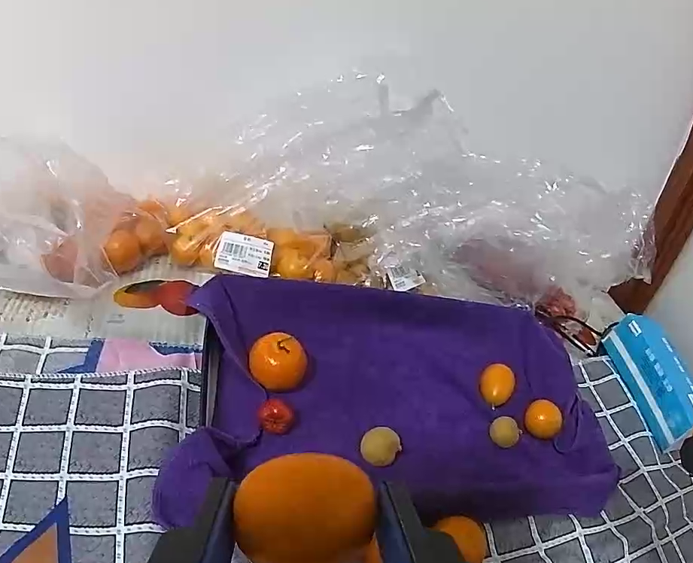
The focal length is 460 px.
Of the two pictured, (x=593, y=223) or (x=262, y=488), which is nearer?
(x=262, y=488)

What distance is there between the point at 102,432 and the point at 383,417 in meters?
0.207

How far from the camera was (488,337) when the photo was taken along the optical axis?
44.5 centimetres

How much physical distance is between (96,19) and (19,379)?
34.6 centimetres

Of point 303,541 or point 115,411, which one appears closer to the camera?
point 303,541

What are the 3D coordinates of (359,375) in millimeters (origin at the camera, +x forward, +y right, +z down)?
(371, 11, 76)

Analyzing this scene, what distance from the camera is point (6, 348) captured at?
0.296 meters

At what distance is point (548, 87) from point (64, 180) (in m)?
0.524

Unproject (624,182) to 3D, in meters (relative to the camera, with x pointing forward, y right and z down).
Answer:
(0.603, 0.418, -0.169)

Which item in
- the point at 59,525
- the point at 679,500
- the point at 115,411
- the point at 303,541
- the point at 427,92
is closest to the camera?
the point at 303,541

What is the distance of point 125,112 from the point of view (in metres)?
0.421

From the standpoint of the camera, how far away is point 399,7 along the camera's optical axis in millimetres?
421

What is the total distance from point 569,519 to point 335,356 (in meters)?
0.239

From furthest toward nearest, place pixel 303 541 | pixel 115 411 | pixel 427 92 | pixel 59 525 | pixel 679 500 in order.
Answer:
pixel 427 92 > pixel 679 500 > pixel 115 411 > pixel 59 525 > pixel 303 541

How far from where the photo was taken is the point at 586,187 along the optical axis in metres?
0.368

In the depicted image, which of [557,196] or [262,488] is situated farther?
[557,196]

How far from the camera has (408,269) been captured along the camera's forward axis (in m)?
0.455

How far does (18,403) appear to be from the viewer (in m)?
0.266

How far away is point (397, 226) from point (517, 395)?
19.7 centimetres

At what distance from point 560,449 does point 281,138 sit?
370mm

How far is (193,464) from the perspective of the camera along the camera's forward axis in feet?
0.762

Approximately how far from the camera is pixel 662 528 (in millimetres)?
306

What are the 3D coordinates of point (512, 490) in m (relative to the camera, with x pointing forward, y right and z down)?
(0.277, 0.116, 0.136)
